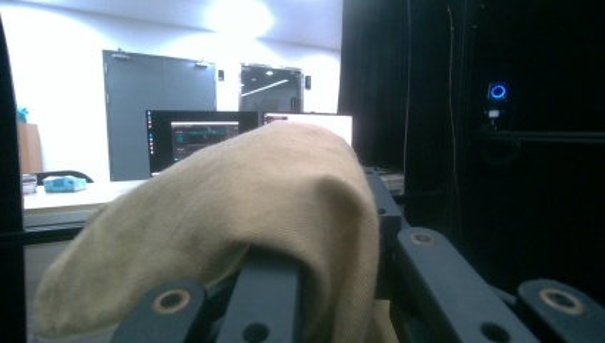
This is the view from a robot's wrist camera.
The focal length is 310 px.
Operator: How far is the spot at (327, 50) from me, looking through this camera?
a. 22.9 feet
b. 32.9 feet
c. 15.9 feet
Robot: c.
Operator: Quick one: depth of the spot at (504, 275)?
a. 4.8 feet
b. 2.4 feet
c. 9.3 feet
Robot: a.
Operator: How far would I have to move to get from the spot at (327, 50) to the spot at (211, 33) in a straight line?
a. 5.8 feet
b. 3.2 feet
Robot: a.
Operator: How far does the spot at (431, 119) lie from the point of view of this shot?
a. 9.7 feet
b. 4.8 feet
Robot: b.
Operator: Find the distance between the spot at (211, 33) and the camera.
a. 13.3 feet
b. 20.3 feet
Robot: a.
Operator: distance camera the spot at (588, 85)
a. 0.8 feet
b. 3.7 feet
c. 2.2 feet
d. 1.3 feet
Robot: b.
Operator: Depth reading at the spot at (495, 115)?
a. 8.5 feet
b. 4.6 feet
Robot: b.
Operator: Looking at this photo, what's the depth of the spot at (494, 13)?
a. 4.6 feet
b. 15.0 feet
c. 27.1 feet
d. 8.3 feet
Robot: a.
